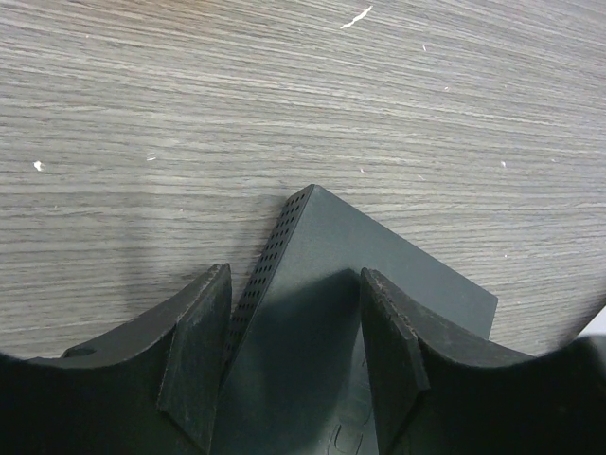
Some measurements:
Q1. Is the separation between the surface at <479, 155> and the camera under 30cm?
A1. Yep.

Q2. The surface at <330, 373> vs the surface at <579, 54>: is the first one farther from the camera?
A2. Nope.

Q3. How far off is the surface at <254, 270> from whoever took this picture?
A3. 16cm.

Q4. How far does the surface at <389, 132> lie from the point of view of this shot?
A4. 20cm.

Q5. depth of the surface at <385, 234>
A5. 16cm.

Q6. Give me the range from the camera to the surface at <424, 389>.
A6. 7cm.

Q7. what's the real distance the surface at <385, 234> to the surface at <579, 54>
A7. 24cm.

